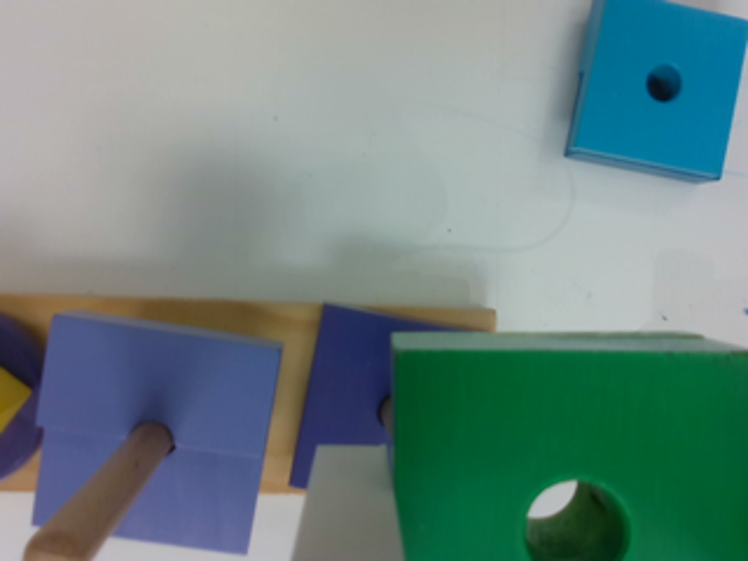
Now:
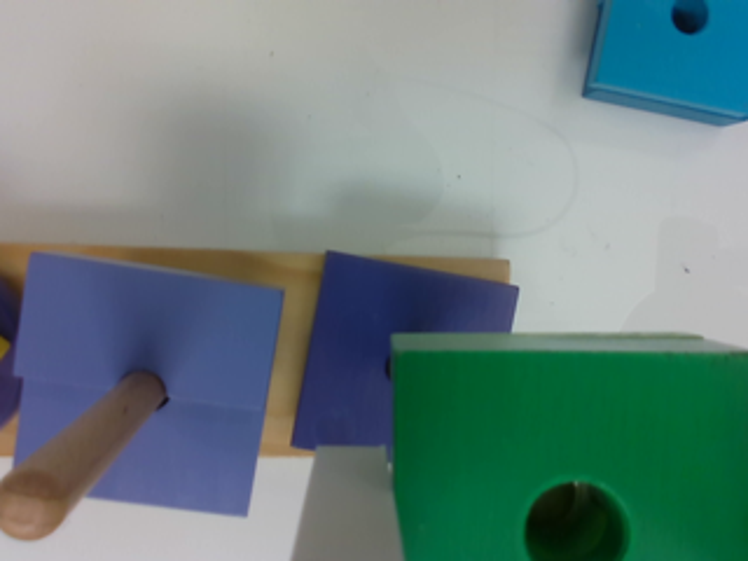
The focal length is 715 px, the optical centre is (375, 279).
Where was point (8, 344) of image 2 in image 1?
[29, 391]
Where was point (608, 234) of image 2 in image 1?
[590, 285]
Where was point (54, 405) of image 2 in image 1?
[72, 452]
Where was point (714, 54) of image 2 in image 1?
[687, 120]
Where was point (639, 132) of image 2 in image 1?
[618, 189]
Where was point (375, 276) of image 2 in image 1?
[368, 327]
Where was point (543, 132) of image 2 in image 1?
[528, 189]
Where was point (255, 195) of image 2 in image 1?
[259, 247]
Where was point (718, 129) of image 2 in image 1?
[695, 187]
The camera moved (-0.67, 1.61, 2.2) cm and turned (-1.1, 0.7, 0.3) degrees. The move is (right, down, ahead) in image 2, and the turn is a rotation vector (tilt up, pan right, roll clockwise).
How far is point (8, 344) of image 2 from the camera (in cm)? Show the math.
Same point in image 1: (29, 391)
Lens distortion: small
Without the rotation = (29, 391) rotated by (1.1, -0.7, -0.3) degrees = (20, 379)
Disparity in y = 379 - 344 = 35 px
Pixels from centre = 379 - 279 = 100 px
Depth = (focal length × move down - pixels from centre × move ahead) / disparity = (715 × 1.61 - 100 × 2.2) / 35 = (1151.15 - 220) / 35 = 931.15 / 35 = 26.6 cm
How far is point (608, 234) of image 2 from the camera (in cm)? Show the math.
Same point in image 1: (590, 285)
Lens distortion: small
Without the rotation = (590, 285) rotated by (1.1, -0.7, -0.3) degrees = (581, 270)
Disparity in y = 270 - 234 = 36 px
Pixels from centre = 270 - 279 = -9 px
Depth = (focal length × move down - pixels from centre × move ahead) / disparity = (715 × 1.61 - (-9) × 2.2) / 36 = (1151.15 - (-19.8)) / 36 = 1170.95 / 36 = 32.5 cm
